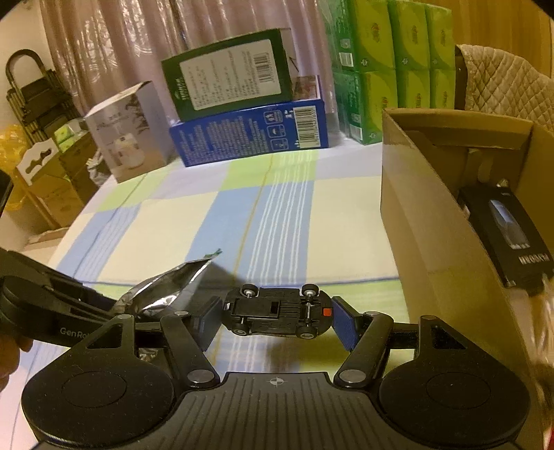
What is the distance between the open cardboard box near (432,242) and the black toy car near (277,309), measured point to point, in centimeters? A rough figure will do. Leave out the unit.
10

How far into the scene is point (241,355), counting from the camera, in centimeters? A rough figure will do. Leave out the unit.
21

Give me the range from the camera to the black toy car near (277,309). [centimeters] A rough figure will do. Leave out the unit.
13

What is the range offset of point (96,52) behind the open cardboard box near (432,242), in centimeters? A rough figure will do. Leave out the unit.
86

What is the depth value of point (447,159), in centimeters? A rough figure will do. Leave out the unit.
22

